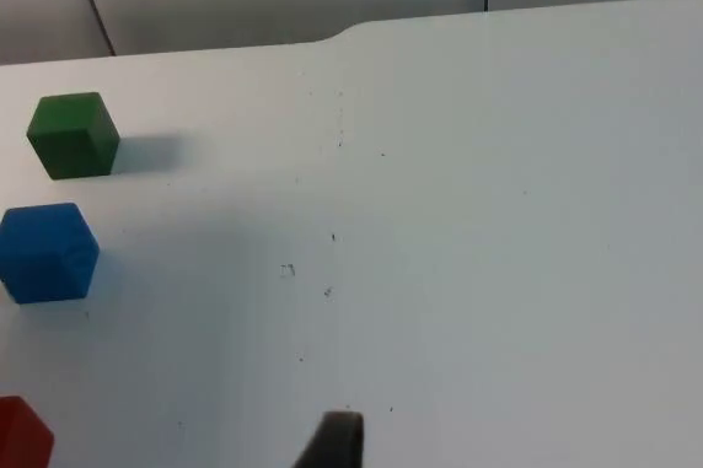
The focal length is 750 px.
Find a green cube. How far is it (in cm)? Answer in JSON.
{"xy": [74, 134], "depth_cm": 61.5}
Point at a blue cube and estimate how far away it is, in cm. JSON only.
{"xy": [48, 253], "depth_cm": 52.4}
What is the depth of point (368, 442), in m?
0.465
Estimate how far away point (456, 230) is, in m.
0.578
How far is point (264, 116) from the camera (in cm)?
68.9
